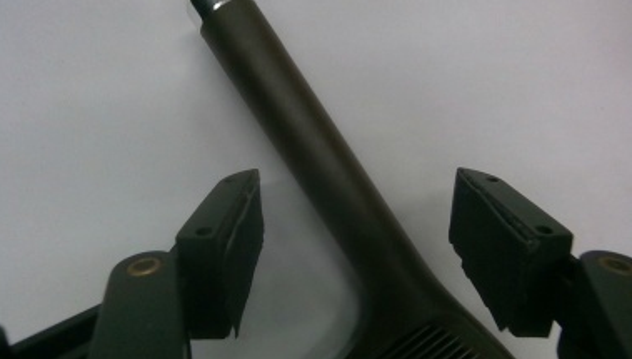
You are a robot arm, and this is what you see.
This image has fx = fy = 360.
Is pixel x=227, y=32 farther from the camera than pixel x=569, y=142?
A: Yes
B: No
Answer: B
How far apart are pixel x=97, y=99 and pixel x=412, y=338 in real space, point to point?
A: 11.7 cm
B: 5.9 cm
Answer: A
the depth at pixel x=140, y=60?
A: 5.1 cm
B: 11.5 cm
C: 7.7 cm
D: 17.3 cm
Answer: B
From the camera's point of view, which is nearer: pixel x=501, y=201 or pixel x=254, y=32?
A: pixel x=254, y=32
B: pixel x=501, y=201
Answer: B
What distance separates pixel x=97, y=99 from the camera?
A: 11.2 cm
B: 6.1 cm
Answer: A
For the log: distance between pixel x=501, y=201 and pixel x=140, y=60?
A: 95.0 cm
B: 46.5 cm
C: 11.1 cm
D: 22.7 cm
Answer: C
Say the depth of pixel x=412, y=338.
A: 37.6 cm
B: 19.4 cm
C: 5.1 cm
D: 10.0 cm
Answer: D
